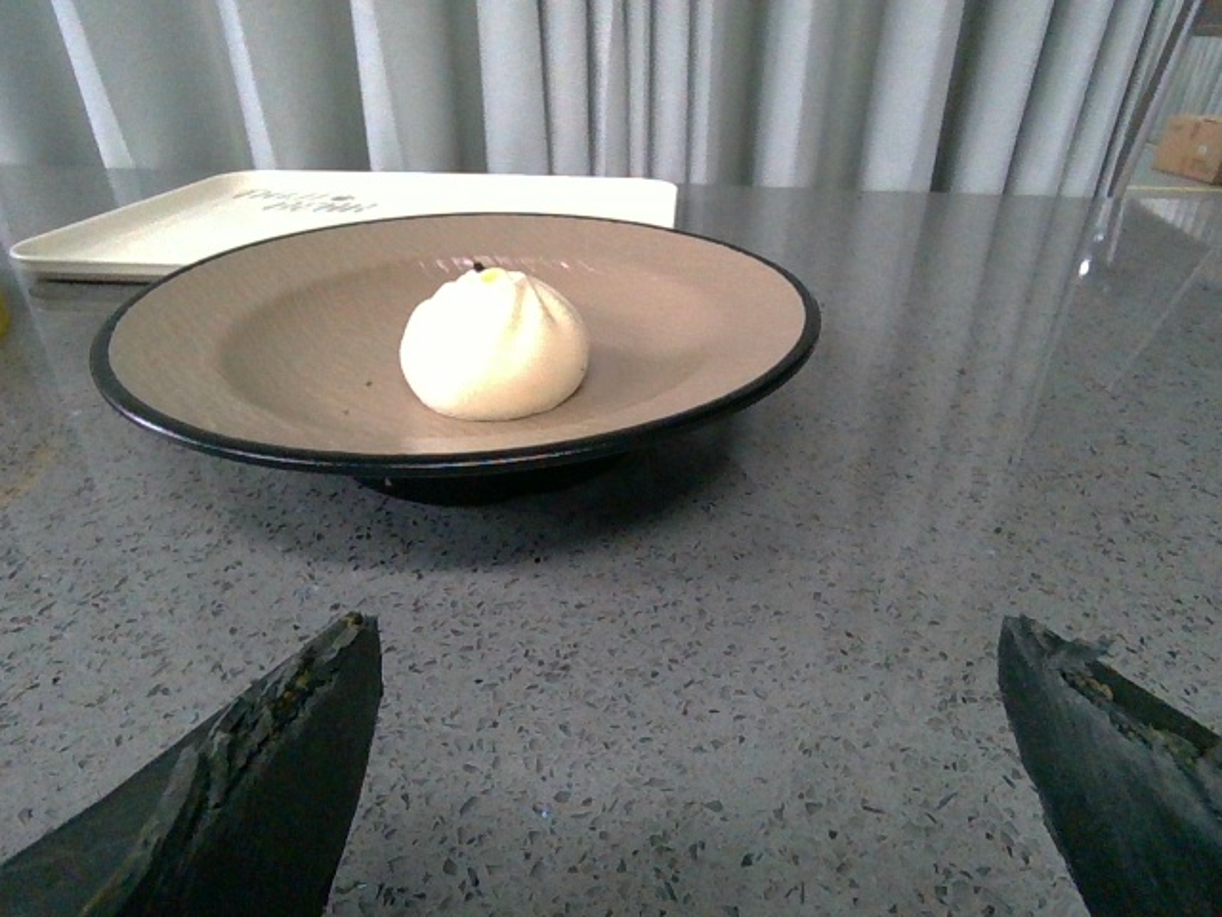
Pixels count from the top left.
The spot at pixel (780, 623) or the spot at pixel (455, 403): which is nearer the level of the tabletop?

The spot at pixel (780, 623)

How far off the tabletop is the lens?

12.8 cm

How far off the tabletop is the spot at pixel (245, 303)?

4.1 cm

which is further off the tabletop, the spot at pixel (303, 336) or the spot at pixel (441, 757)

The spot at pixel (303, 336)

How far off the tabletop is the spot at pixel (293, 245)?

5.1 cm

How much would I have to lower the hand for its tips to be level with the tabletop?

5.8 cm

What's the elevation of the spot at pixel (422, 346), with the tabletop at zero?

4.4 cm

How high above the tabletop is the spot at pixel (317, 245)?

4.9 cm

